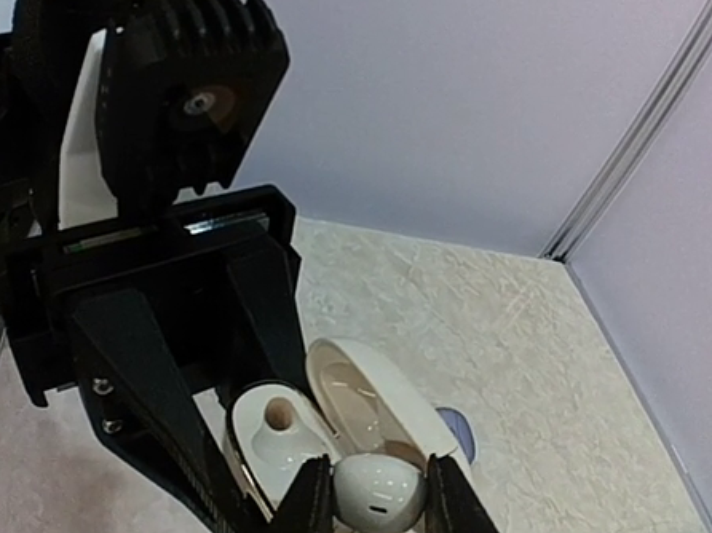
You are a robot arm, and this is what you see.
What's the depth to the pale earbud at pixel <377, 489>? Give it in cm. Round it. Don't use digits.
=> eight centimetres
